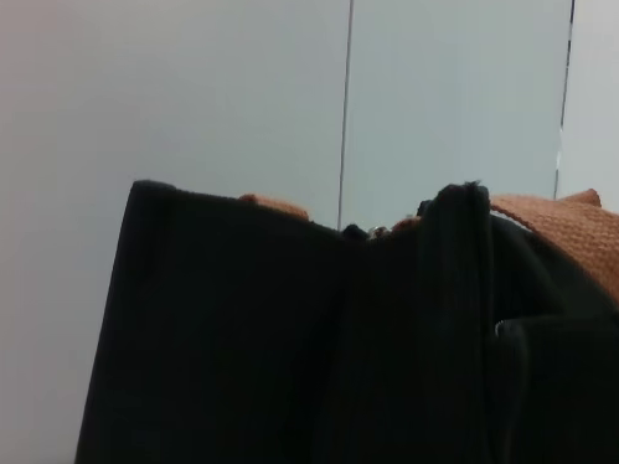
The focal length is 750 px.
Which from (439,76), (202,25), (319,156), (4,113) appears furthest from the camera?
(439,76)

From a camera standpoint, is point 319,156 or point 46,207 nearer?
point 46,207

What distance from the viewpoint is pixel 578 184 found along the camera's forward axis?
918 mm

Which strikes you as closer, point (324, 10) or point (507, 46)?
point (324, 10)

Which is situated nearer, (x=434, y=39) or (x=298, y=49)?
(x=298, y=49)

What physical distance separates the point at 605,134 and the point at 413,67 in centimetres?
30.9

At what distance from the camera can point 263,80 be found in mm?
586

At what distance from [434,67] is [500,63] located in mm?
121

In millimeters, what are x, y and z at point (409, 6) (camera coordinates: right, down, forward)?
(91, -205, 703)

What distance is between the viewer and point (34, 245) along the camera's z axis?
472mm

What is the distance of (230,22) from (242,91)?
0.162 feet

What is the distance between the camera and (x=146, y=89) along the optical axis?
0.52 metres

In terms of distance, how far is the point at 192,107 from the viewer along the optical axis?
1.780ft

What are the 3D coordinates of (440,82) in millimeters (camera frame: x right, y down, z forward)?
(129, -147, 754)

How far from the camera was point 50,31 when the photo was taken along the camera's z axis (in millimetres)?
465

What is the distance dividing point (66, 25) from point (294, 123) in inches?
8.00

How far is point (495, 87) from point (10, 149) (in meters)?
0.54

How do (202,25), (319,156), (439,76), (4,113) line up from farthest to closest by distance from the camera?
(439,76)
(319,156)
(202,25)
(4,113)

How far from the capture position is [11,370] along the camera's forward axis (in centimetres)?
47.0

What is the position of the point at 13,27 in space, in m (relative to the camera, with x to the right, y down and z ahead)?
(-0.175, -0.121, 0.449)

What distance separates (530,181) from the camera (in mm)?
903

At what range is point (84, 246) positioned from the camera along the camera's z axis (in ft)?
1.63

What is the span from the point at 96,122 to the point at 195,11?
111mm
